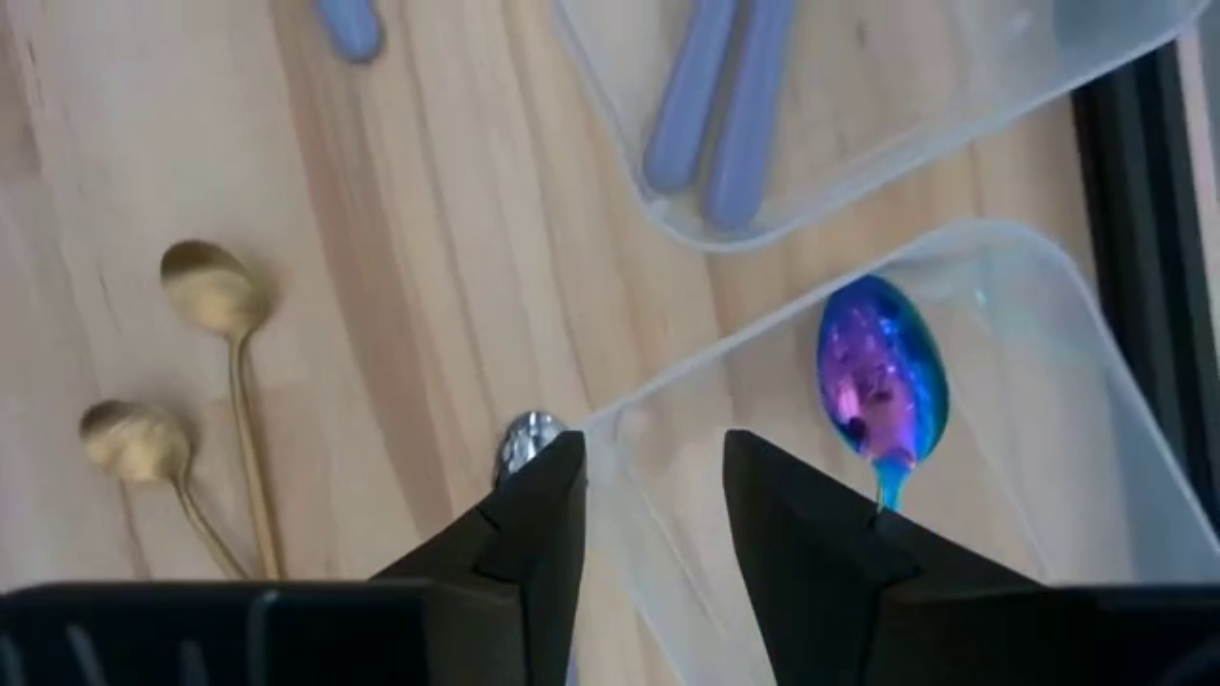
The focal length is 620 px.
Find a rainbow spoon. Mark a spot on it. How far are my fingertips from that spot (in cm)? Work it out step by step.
Where the fingertips would meet: at (665, 450), depth ≈ 10.9 cm
Rainbow spoon: at (881, 382), depth ≈ 20.6 cm
Forward = object depth - fingertip depth = 20.6 - 10.9 = 9.7 cm
Right of the fingertips ≈ 8.2 cm
Down from the fingertips ≈ -0.6 cm
Straight-line distance = √(forward² + right² + down²) = √(9.7² + 8.2² + (-0.6)²) = 12.7 cm
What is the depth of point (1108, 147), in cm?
20.3
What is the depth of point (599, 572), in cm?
24.2
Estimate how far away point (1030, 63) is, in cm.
21.0
